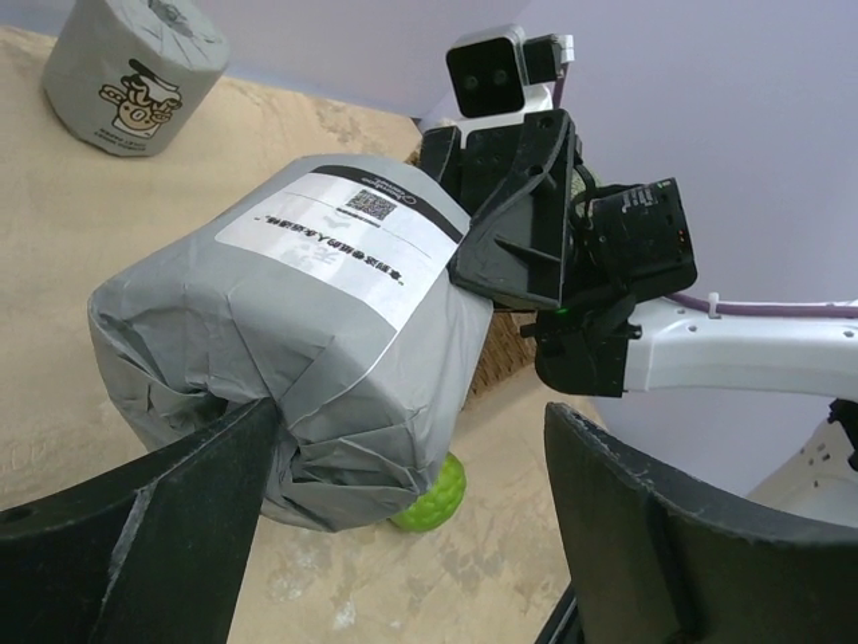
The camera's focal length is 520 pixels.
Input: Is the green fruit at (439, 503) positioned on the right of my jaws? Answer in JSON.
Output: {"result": true}
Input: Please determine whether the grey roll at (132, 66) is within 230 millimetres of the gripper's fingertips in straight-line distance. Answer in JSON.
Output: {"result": false}
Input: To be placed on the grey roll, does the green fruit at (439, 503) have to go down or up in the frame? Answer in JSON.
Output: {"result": "up"}
